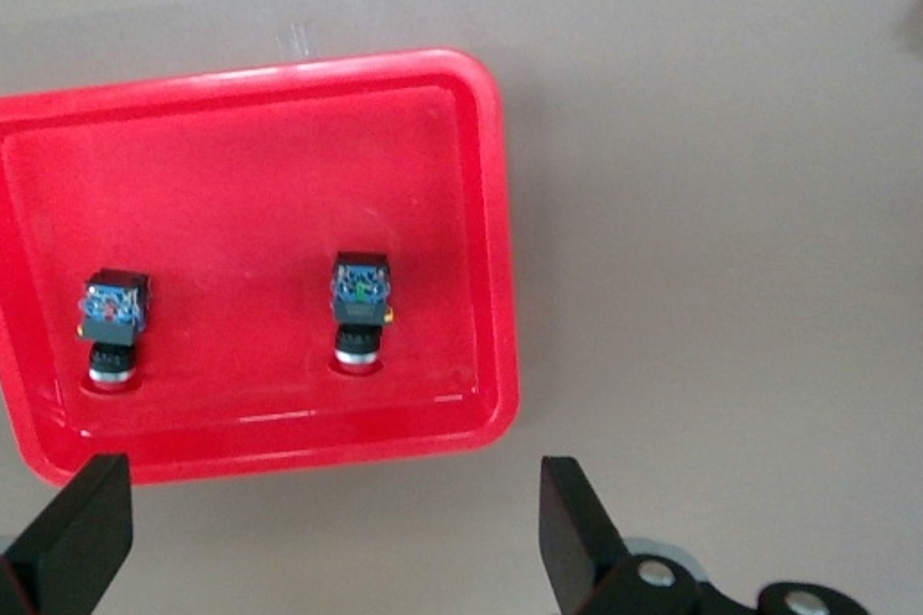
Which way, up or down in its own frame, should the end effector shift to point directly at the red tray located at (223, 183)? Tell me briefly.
It's up.
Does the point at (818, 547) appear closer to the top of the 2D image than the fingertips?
No.
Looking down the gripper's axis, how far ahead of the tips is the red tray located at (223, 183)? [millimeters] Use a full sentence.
To be level with the red tray located at (223, 183), the gripper must still advance 283 mm.
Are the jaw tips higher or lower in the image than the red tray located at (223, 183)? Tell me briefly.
In the image, the jaw tips appear lower than the red tray located at (223, 183).
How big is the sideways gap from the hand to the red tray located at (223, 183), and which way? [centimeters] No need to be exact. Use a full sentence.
Centering the tool tip on the red tray located at (223, 183) calls for a sideways translation of 9 cm left.
